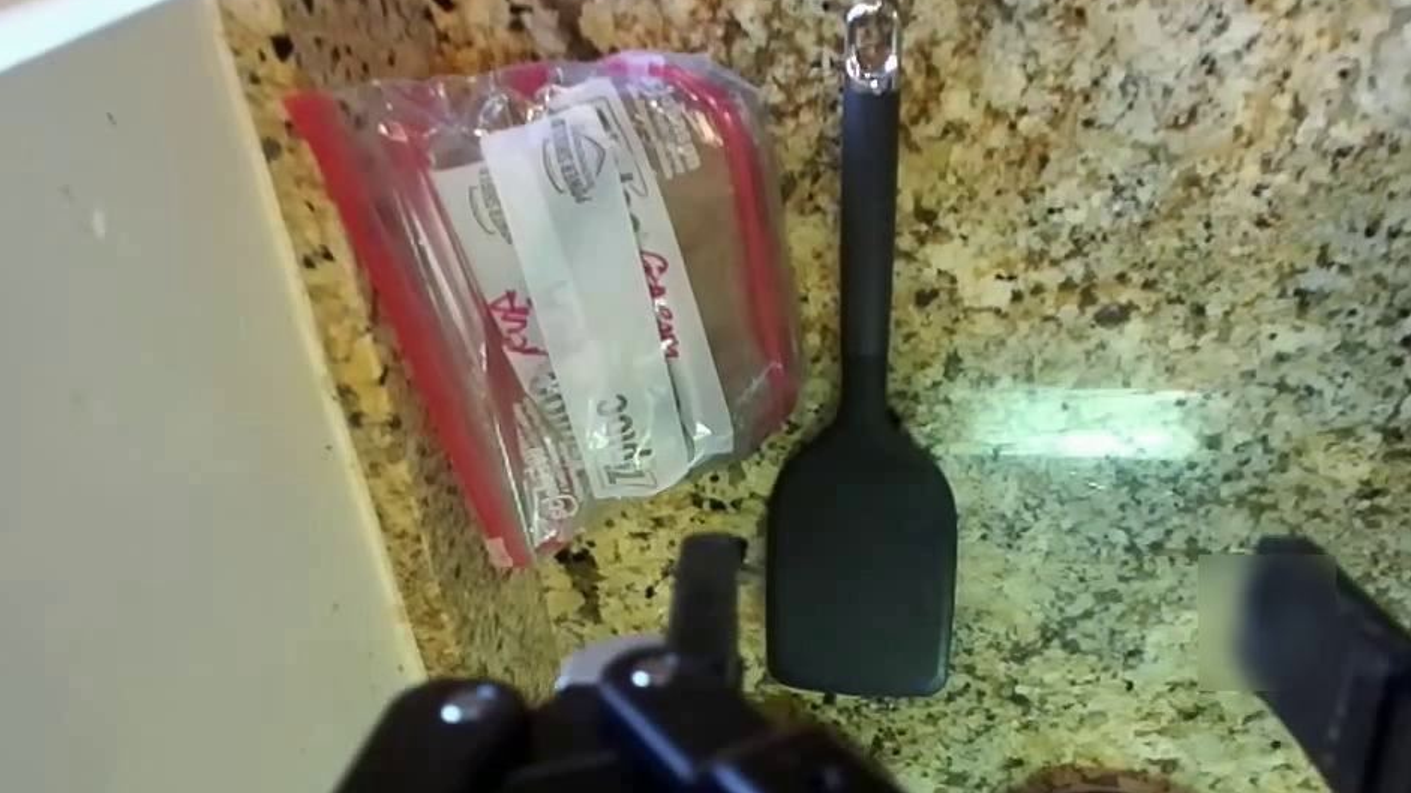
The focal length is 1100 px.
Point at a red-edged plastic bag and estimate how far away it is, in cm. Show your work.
Location: (552, 191)
Opposite edges: (507, 70), (690, 473)
Span in the image = √((690 - 507)² + (473 - 70)²) = 443 px
Physical span ≈ 16.8 cm
Depth = focal length × physical span / span in the image = 1100 × 16.8 / 443 = 41.7 cm
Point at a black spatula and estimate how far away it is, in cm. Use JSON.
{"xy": [858, 501], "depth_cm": 52.9}
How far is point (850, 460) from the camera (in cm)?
51.8
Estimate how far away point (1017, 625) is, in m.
0.579
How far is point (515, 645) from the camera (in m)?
0.559
